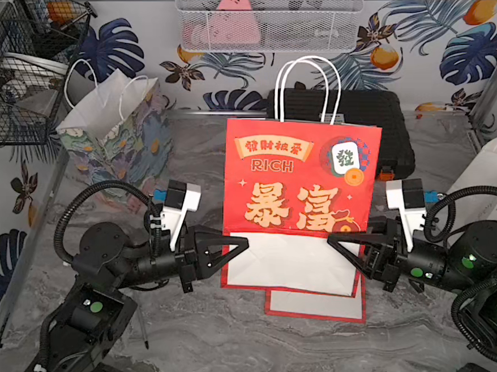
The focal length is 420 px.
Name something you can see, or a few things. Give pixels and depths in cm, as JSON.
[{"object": "floral paper bag", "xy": [120, 123], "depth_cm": 85.7}]
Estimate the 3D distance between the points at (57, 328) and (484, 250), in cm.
53.2
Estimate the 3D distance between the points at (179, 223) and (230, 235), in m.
0.08
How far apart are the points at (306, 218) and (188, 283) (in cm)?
19.0
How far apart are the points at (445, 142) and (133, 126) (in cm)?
84.2
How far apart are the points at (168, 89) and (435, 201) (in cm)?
86.0
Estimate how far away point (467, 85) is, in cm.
120.4
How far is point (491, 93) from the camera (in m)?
1.17
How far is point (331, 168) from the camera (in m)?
0.59
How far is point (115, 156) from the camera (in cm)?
87.6
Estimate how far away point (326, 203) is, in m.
0.60
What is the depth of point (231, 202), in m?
0.60
